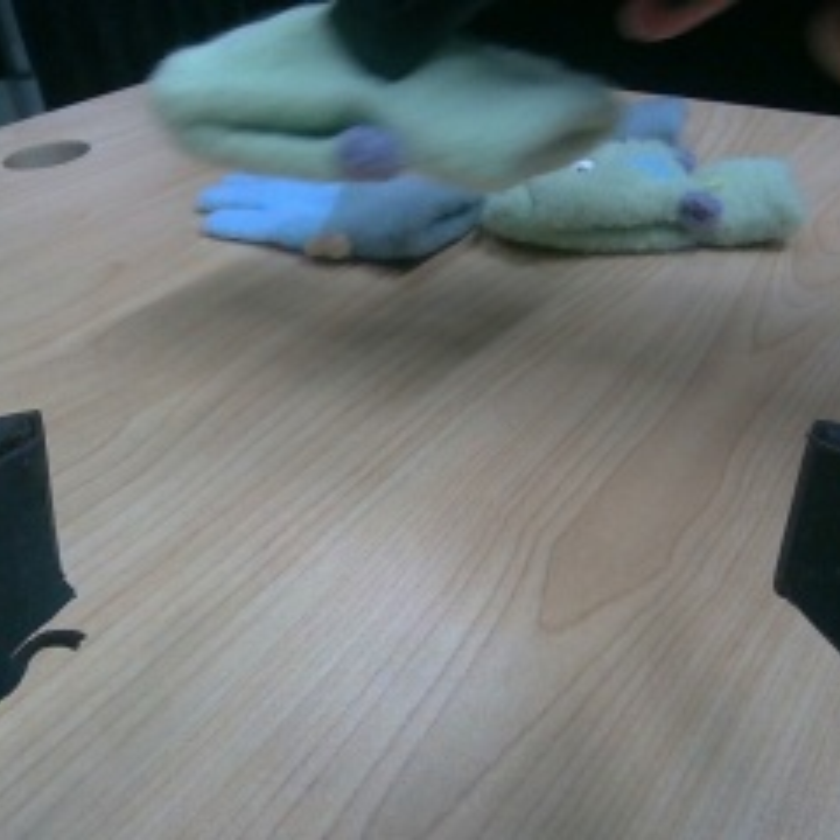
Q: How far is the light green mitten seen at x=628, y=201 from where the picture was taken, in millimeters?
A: 271 mm
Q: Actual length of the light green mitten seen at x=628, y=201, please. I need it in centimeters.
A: 11.3 cm
